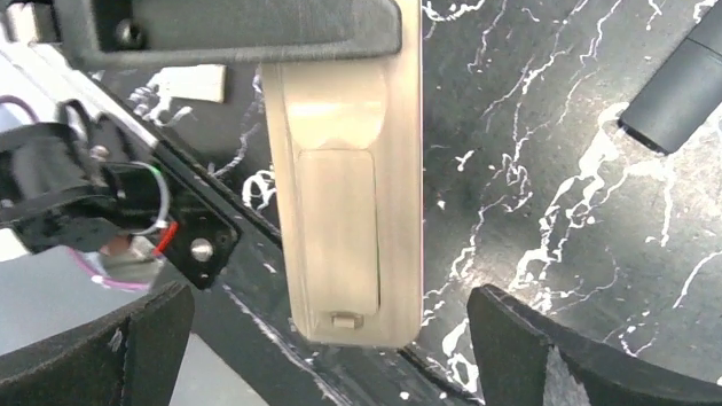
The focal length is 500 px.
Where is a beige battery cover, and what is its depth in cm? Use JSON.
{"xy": [344, 104], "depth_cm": 14.7}
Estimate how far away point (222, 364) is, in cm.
44.5
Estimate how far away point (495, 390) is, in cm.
12.3
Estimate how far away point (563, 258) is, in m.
0.33
